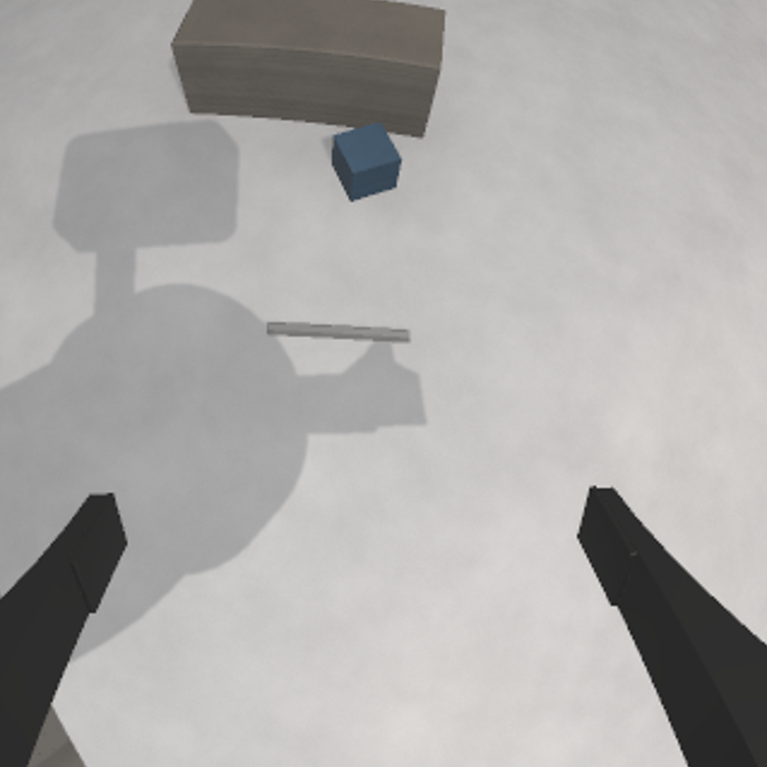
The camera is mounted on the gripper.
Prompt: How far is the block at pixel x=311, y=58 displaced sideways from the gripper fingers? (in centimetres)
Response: 2 centimetres left

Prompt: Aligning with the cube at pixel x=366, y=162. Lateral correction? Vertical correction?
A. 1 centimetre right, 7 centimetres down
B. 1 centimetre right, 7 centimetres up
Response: B

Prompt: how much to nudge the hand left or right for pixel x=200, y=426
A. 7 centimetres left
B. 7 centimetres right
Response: A

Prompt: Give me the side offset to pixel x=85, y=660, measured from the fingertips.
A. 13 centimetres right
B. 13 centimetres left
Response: B

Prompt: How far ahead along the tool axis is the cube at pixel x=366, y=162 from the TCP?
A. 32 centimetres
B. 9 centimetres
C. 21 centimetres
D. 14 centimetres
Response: C

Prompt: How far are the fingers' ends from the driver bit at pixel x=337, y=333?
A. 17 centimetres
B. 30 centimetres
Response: A

